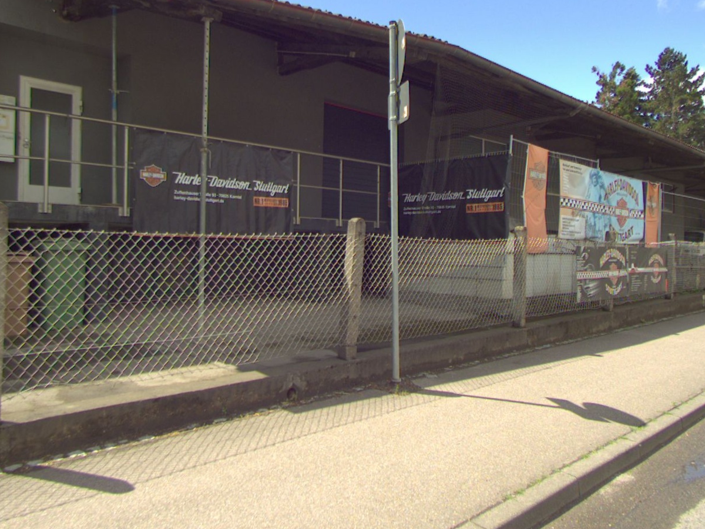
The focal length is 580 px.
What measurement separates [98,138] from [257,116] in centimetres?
301

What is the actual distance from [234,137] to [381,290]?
5.04 meters

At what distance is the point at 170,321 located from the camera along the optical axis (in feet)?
25.0

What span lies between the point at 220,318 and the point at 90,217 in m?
2.13

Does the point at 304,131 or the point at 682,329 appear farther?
the point at 304,131

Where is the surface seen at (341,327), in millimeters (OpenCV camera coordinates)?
(-159, 787, 7692)

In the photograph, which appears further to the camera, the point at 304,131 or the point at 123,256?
the point at 304,131

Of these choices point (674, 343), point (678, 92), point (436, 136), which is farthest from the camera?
point (678, 92)

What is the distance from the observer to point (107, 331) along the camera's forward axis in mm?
6727

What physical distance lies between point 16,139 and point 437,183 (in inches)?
270

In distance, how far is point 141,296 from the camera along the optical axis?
9373mm

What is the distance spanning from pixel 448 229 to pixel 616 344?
322cm

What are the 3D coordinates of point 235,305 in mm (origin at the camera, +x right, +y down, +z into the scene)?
(-1899, 630, 9368)

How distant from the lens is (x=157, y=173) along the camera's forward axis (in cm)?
775

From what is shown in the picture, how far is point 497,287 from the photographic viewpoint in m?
9.67

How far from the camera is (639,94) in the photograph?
64331mm

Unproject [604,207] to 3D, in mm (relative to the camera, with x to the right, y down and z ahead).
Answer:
(4978, -1113, 11966)

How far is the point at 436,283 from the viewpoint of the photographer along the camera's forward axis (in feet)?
34.6

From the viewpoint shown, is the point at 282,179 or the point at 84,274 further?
the point at 282,179

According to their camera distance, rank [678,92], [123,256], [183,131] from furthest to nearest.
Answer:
1. [678,92]
2. [183,131]
3. [123,256]

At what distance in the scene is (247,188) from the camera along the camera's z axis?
878 cm

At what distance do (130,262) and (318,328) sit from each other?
3.68 m

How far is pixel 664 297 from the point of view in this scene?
11.7 m
